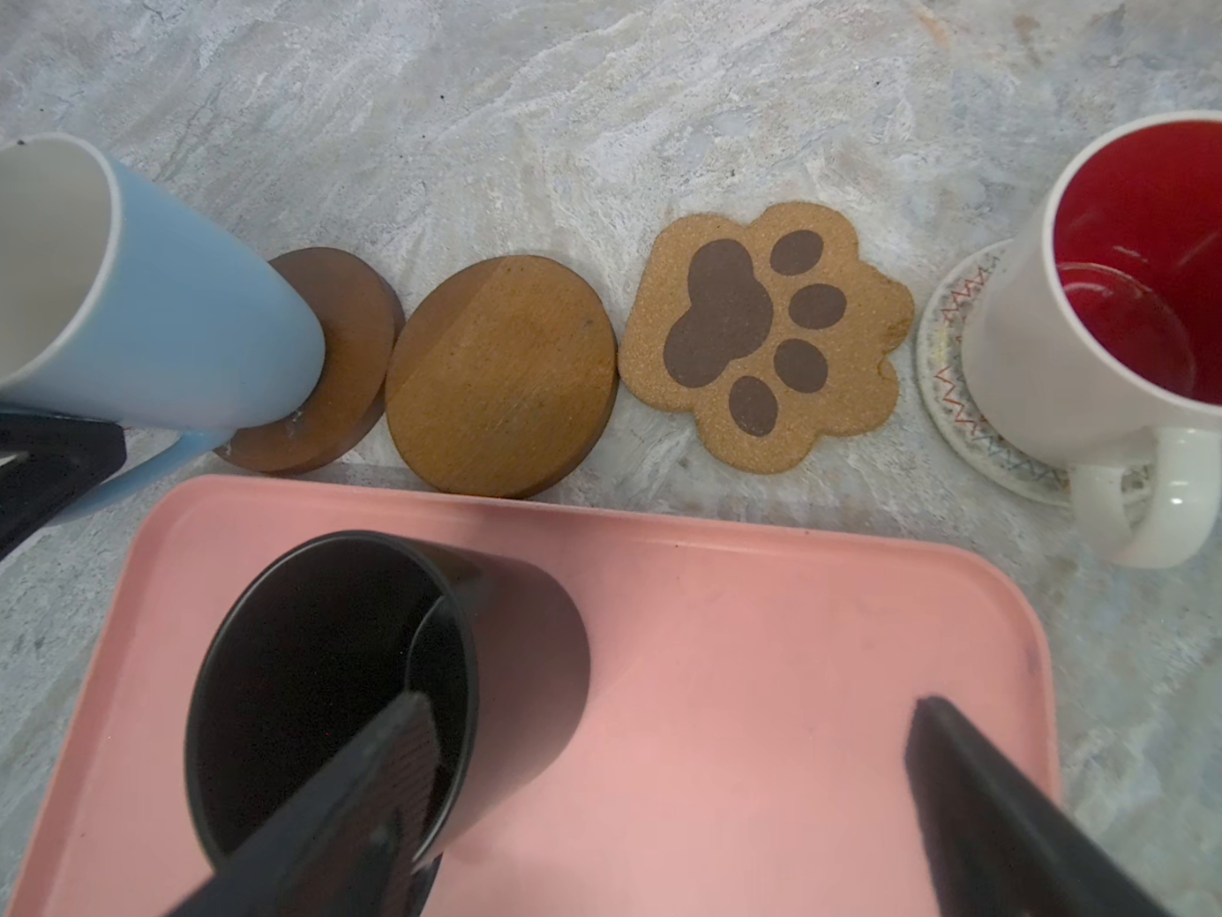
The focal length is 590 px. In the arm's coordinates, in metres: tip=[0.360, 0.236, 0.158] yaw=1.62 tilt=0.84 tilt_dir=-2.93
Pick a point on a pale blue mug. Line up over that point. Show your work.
Pale blue mug: pixel (107, 292)
Where the gripper would land: (727, 673)
Offset right in the image ~ -0.174 m
Offset up in the image ~ 0.105 m
Image right, in the arm's axes = (cos(yaw), sin(yaw)) = (cos(1.62), sin(1.62)) = (-0.049, 0.999)
Image up, in the arm's axes = (-sin(yaw), cos(yaw)) = (-0.999, -0.049)
Move = offset right * image right + offset up * image up = -0.174 * (-0.049, 0.999) + 0.105 * (-0.999, -0.049) = (-0.096, -0.179) m
Goal = tip + move = (0.360, 0.236) + (-0.096, -0.179) = (0.264, 0.057) m
Distance to move = sqrt((-0.096)**2 + (-0.179)**2) = 0.203 m
Lined up before the move (within 0.02 m)? 0.203 >= 0.02, so no
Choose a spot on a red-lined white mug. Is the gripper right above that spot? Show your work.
Red-lined white mug: pixel (1188, 274)
Where the gripper would land: (727, 673)
Offset right in the image ~ 0.169 m
Offset up in the image ~ 0.122 m
Image right, in the arm's axes = (cos(yaw), sin(yaw)) = (cos(1.62), sin(1.62)) = (-0.049, 0.999)
Image up, in the arm's axes = (-sin(yaw), cos(yaw)) = (-0.999, -0.049)
Move = offset right * image right + offset up * image up = 0.169 * (-0.049, 0.999) + 0.122 * (-0.999, -0.049) = (-0.130, 0.163) m
Goal = tip + move = (0.360, 0.236) + (-0.130, 0.163) = (0.230, 0.399) m
Distance to move = sqrt((-0.130)**2 + 0.163**2) = 0.208 m
Lined up (within 0.02 m)? 0.208 >= 0.02, so no
